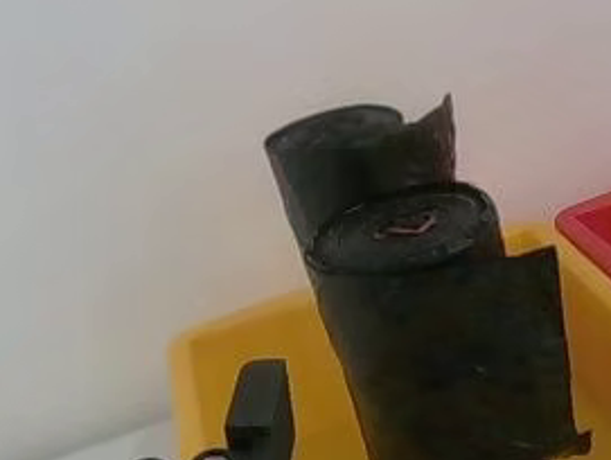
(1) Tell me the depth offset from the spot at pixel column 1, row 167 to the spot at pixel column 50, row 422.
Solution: Something like 6.0 centimeters.
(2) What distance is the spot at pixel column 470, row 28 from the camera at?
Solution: That's 42.5 centimeters.
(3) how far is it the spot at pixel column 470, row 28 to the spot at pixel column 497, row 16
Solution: I get 1.5 centimeters.
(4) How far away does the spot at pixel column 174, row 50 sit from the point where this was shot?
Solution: About 39.5 centimeters from the camera.
